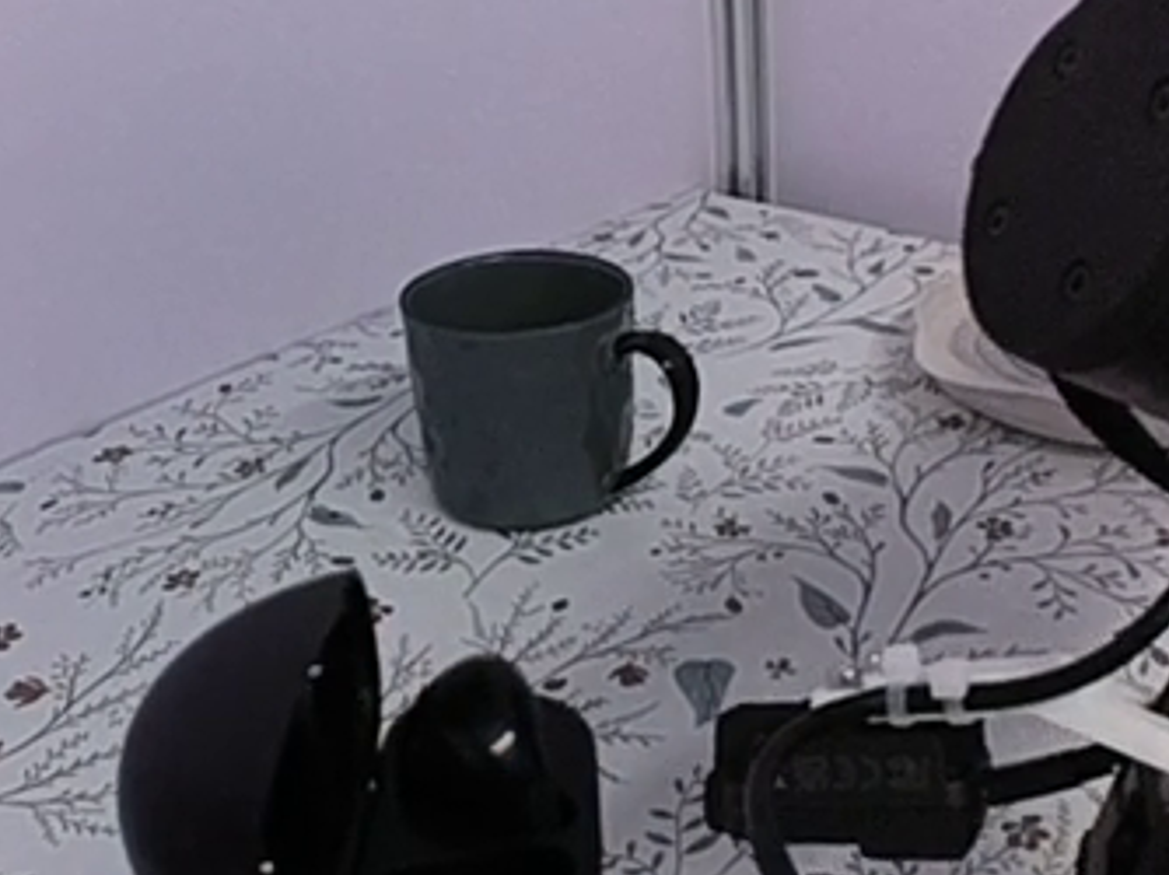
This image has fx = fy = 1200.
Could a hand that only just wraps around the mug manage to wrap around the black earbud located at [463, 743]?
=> yes
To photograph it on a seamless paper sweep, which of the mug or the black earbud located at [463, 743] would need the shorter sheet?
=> the black earbud
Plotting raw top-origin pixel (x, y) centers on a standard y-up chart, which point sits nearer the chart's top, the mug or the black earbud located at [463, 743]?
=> the black earbud
